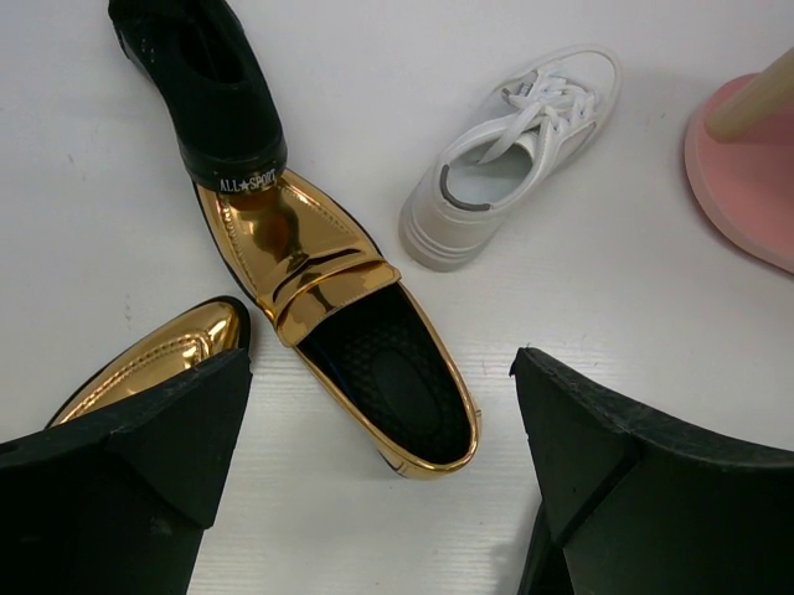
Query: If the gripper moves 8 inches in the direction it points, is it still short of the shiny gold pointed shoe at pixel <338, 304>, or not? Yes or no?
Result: No.
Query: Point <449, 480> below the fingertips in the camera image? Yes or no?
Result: Yes.
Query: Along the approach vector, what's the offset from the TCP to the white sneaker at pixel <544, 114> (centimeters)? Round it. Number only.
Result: 23
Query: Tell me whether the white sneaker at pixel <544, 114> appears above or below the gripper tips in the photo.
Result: Above.
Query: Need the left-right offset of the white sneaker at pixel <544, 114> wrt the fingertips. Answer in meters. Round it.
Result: right: 0.10
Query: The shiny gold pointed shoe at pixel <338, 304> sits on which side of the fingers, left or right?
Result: left
